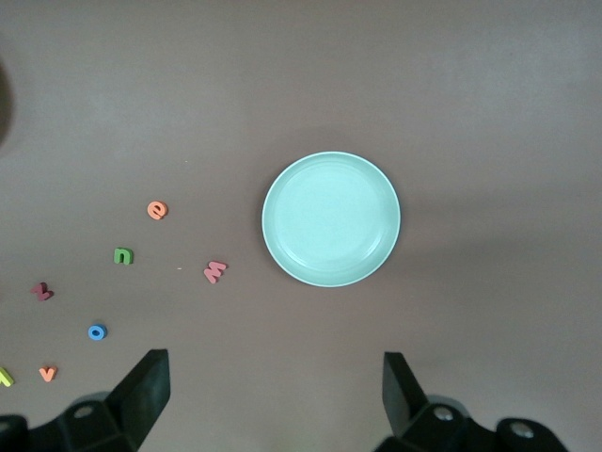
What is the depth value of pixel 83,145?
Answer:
I'd estimate 51.6 centimeters.
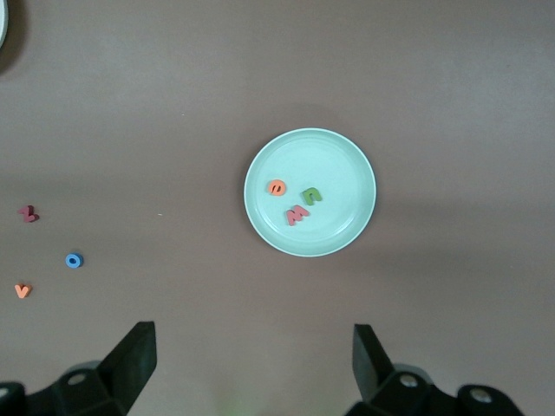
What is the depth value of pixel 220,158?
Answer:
I'd estimate 52.0 centimeters.
